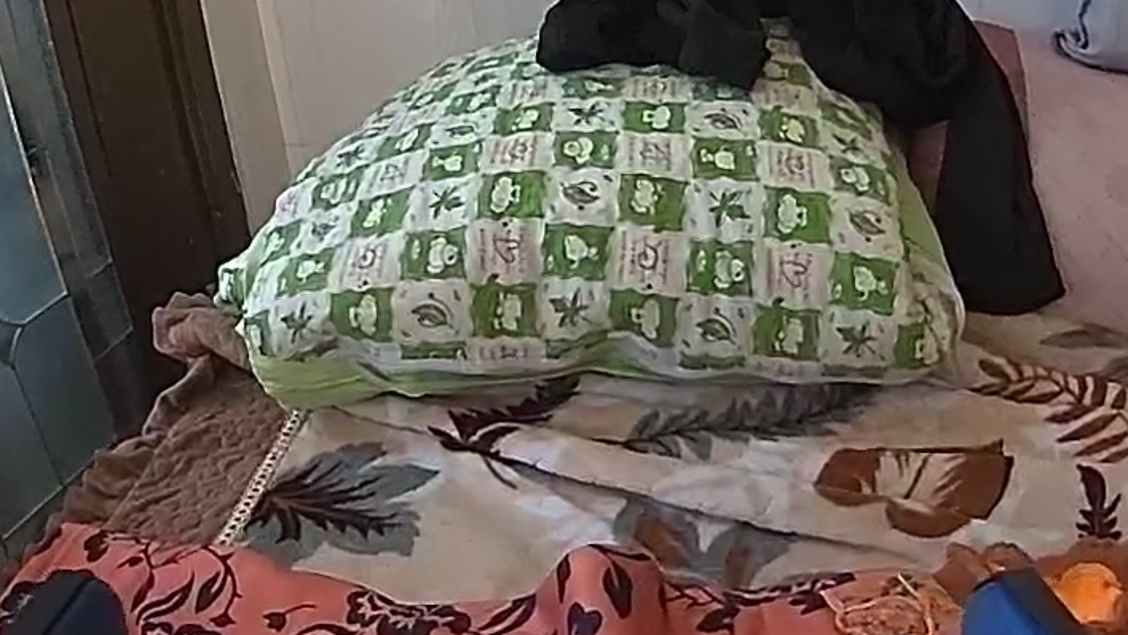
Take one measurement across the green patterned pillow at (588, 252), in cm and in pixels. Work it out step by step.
True size ≈ 22.2 cm
Edges: (581, 73), (594, 369)
Size in the image = sqrt((594 - 581)^2 + (369 - 73)^2) = 296 px
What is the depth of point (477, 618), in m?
0.53
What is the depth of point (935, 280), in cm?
65.7
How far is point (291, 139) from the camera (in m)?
1.33
